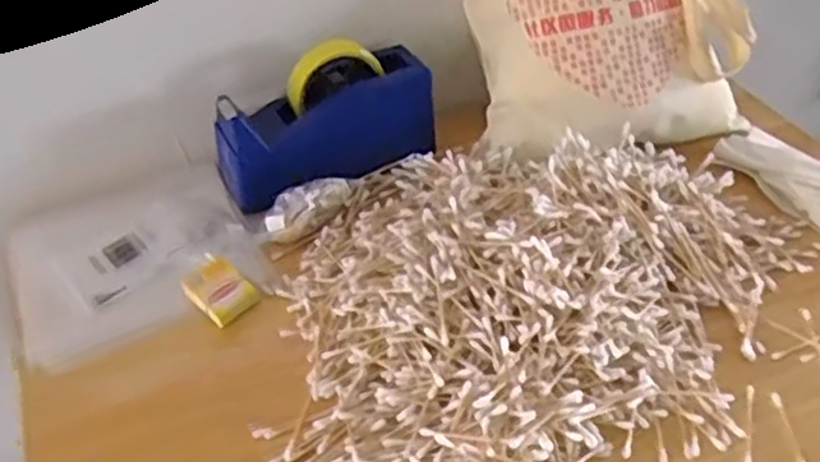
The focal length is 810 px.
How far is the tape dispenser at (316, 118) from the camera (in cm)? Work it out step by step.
Edges: (217, 157), (432, 79)
Actual span ≈ 21.4 cm
Span in the image = √((432 − 217)² + (157 − 79)²) = 229 px
Depth = focal length × actual span ÷ span in the image = 810 × 21.4 ÷ 229 = 75.7 cm
